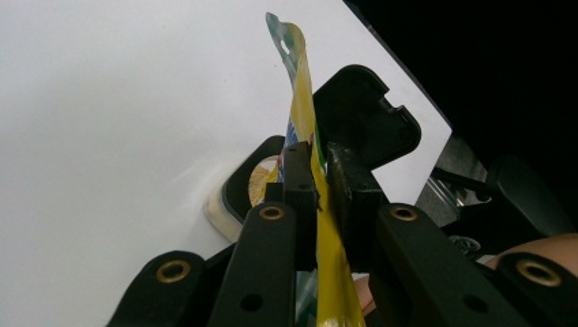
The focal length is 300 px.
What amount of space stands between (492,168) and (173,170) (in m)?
0.407

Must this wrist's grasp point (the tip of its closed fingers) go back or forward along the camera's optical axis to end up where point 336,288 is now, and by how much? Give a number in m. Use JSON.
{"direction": "back", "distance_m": 0.033}

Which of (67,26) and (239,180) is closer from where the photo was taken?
(239,180)

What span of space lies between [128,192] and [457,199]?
5.059 feet

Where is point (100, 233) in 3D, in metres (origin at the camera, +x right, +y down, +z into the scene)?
(-0.148, 0.055, 0.230)

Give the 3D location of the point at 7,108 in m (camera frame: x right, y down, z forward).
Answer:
(-0.215, -0.042, 0.225)

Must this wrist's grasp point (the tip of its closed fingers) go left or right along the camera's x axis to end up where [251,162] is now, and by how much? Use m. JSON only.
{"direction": "left", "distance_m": 0.037}

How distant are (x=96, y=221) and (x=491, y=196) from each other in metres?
0.451

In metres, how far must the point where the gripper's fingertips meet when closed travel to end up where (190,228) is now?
0.187

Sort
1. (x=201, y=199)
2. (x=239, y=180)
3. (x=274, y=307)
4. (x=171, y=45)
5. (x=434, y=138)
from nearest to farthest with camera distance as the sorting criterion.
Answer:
(x=274, y=307)
(x=239, y=180)
(x=201, y=199)
(x=171, y=45)
(x=434, y=138)

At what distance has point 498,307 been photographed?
48mm

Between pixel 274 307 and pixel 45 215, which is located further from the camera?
pixel 45 215

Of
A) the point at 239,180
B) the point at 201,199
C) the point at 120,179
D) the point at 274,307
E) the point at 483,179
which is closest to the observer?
the point at 274,307

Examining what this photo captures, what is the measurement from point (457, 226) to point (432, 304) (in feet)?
1.647

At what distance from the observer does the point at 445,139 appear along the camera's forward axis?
18.19 inches

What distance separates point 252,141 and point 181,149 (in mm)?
73

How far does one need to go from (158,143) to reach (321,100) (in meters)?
0.156

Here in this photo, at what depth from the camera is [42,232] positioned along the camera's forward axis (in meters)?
0.215

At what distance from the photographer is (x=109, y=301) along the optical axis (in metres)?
0.222

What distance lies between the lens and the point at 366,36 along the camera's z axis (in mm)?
445

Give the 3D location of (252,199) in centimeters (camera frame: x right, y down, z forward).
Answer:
(-2.6, 2.6, 21.0)

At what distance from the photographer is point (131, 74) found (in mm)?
274

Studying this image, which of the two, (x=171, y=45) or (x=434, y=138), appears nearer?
(x=171, y=45)

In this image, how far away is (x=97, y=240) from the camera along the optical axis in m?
0.228

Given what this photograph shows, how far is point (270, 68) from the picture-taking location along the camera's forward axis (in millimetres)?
349

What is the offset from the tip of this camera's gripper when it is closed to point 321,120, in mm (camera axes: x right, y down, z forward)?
(14, -34, 109)

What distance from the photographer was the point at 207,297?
0.062 m
